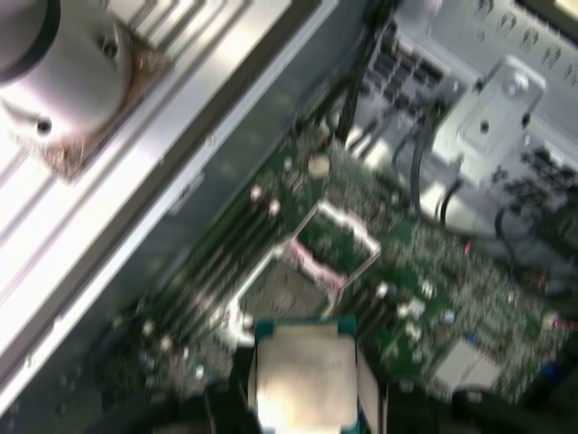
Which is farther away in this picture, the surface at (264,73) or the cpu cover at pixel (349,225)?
the cpu cover at pixel (349,225)

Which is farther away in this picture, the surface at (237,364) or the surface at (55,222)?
the surface at (55,222)

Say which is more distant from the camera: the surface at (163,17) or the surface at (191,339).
the surface at (163,17)

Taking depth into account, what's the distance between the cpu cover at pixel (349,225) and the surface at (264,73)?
171 millimetres

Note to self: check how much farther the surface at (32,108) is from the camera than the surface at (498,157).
55 millimetres

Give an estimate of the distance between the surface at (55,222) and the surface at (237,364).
309 millimetres

